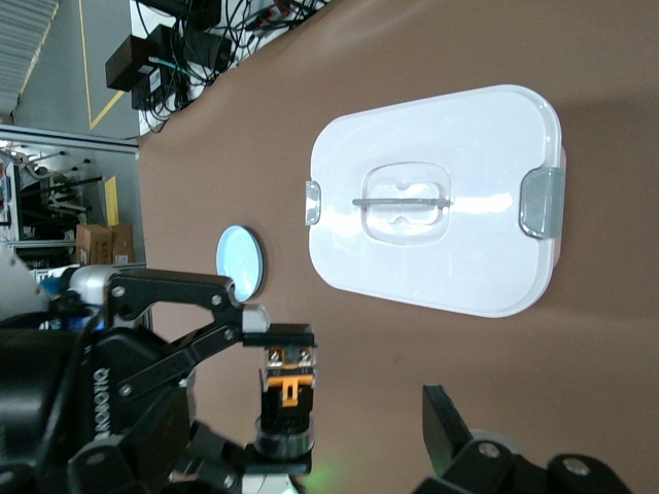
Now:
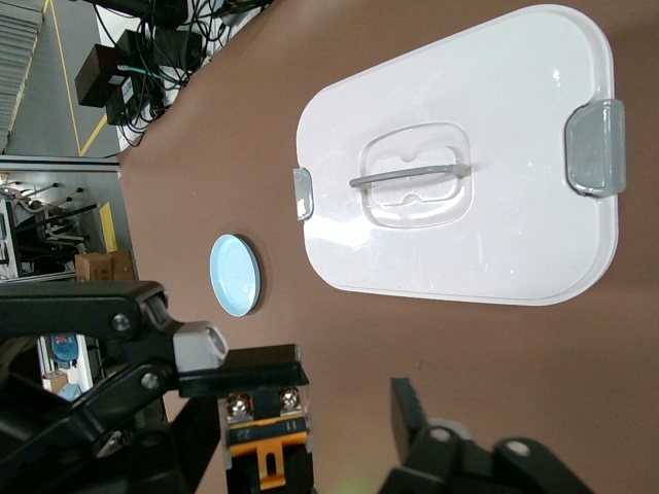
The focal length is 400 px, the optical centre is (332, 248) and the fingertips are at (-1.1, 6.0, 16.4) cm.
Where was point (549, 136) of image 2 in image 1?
[509, 187]
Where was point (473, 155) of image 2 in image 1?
[452, 192]
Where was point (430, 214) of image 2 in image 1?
[415, 235]
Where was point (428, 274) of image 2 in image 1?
[408, 283]
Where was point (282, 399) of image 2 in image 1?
[300, 355]
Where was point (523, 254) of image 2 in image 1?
[482, 276]
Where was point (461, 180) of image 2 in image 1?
[441, 211]
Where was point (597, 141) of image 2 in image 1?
[542, 197]
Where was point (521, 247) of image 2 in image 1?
[481, 270]
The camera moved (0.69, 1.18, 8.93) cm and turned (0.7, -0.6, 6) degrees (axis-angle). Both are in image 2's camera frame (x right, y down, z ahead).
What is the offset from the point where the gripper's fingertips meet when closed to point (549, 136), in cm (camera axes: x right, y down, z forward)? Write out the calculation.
Match in image 1: (509, 187)
Lens distortion: small
With the camera's turn undone = (509, 187) rotated by (-0.7, 0.6, -6) degrees = (507, 173)
Parallax in x = 507 - 549 = -42 px
Pixels from centre = 507 - 332 = 175 px
Depth = (focal length · move right - pixels from centre · move ahead) / parallax = (400 · 0.69 - 175 · 8.93) / (-42) = (276 - 1562.75) / (-42) = -1286.75 / (-42) = 30.6 cm
Right of the camera ≈ 16.9 cm
Down from the camera ≈ -8.7 cm
From the fingertips = (right, down, depth) - fingertips = (16.9, -8.7, 30.6) - (-1.1, 6.0, 16.4) = (18.0, -14.7, 14.2) cm
Would the fingertips close on that exact spot? no
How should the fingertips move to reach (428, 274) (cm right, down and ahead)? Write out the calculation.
Match in image 1: (408, 283)
Lens distortion: small
With the camera's turn undone = (408, 283) rotated by (-0.7, 0.6, -6) degrees = (416, 280)
Parallax in x = 416 - 428 = -12 px
Pixels from centre = 416 - 332 = 84 px
Depth = (focal length · move right - pixels from centre · move ahead) / parallax = (400 · 0.69 - 84 · 8.93) / (-12) = (276 - 750.12) / (-12) = -474.12 / (-12) = 39.5 cm
Right of the camera = (x - centre x) · depth / focal length = (428 - 332) · 39.5 / 400 = 9.5 cm
Down from the camera = (y - centre y) · depth / focal length = (274 - 248) · 39.5 / 400 = 2.6 cm
From the fingertips = (right, down, depth) - fingertips = (9.5, 2.6, 39.5) - (-1.1, 6.0, 16.4) = (10.6, -3.4, 23.1) cm
Would the fingertips close on that exact spot? no
